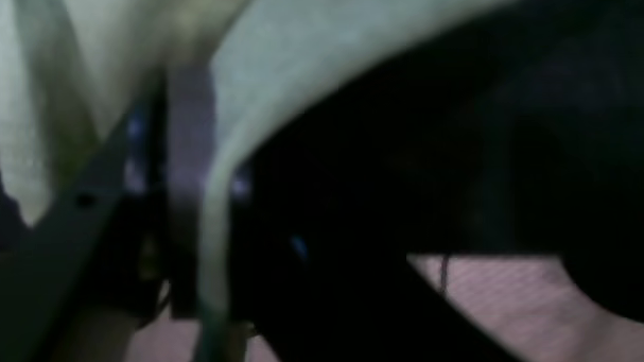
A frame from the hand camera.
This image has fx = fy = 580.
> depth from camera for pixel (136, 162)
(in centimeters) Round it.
9 cm
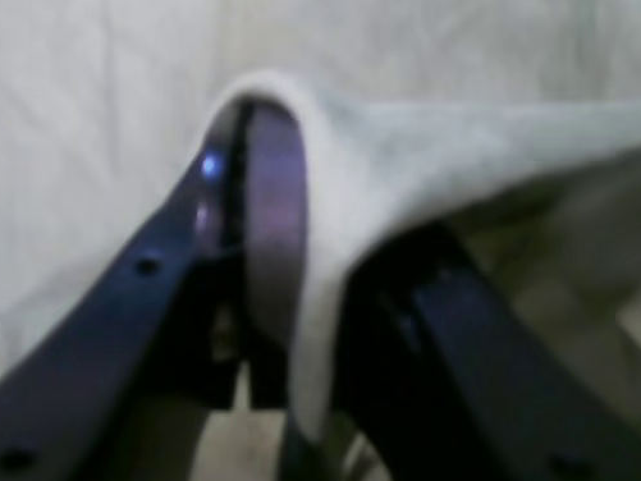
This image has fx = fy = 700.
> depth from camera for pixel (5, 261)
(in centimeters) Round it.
28 cm
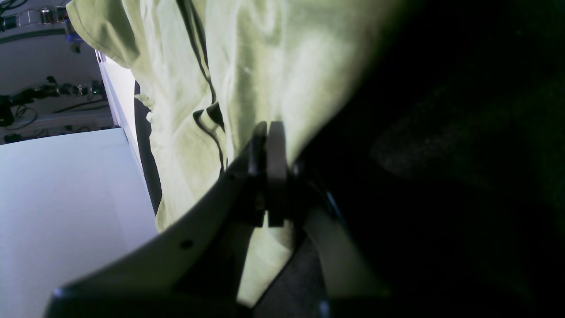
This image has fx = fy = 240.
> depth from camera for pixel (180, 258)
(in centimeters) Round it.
5 cm
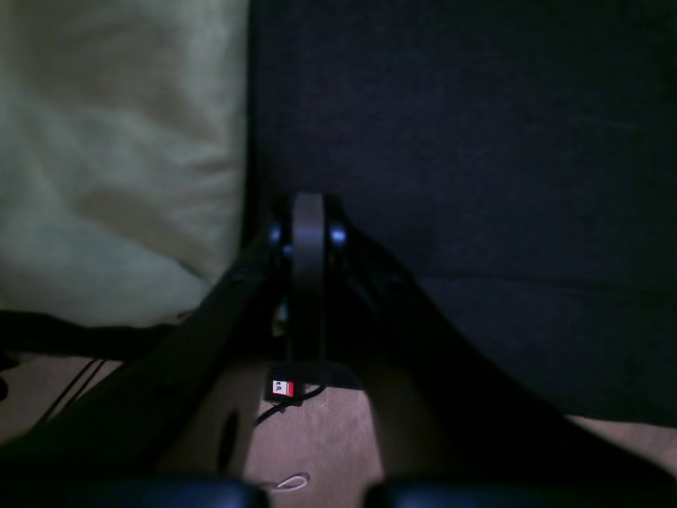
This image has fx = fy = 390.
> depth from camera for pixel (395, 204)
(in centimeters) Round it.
15 cm
